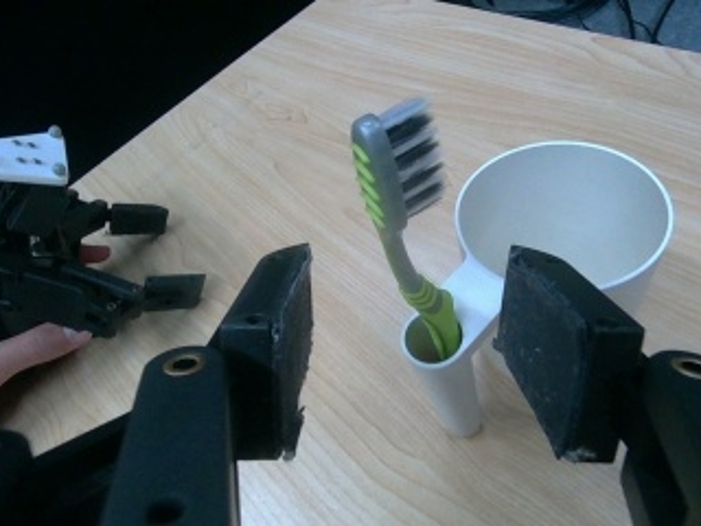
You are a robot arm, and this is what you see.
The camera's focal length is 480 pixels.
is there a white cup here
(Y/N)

Y

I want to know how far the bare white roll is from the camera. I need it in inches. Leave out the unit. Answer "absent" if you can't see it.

absent

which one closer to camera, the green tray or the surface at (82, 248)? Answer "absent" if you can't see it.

absent

